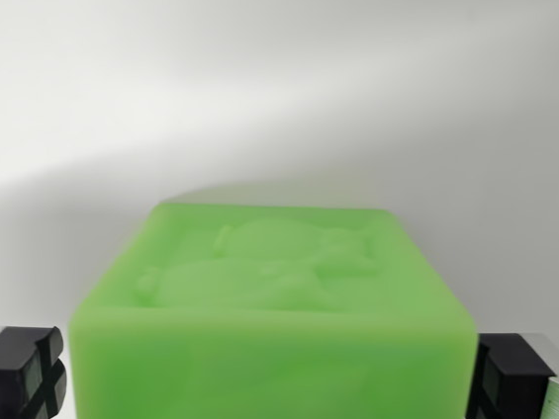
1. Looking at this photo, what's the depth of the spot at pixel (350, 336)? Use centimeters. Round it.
7 cm.
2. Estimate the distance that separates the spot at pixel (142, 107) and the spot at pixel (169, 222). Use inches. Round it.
1 in.
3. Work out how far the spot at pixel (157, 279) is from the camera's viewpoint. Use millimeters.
78 mm.
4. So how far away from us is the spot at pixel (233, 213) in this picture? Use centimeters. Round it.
11 cm.
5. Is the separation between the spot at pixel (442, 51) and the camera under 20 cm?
Yes.
